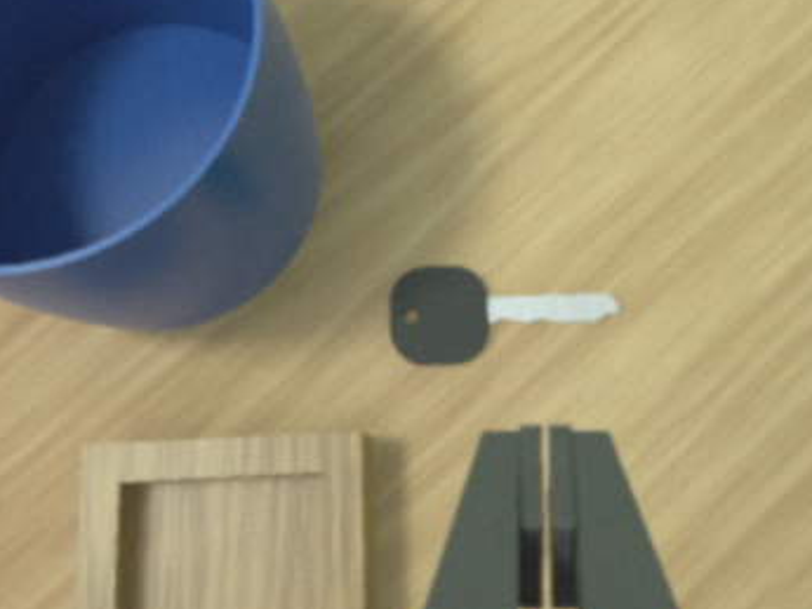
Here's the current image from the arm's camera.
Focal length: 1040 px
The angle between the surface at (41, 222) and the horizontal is 0 degrees.
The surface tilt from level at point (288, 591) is 0 degrees.
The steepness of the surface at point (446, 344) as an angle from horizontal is 0 degrees.
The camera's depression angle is 77 degrees.
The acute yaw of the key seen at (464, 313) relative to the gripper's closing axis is 2 degrees.
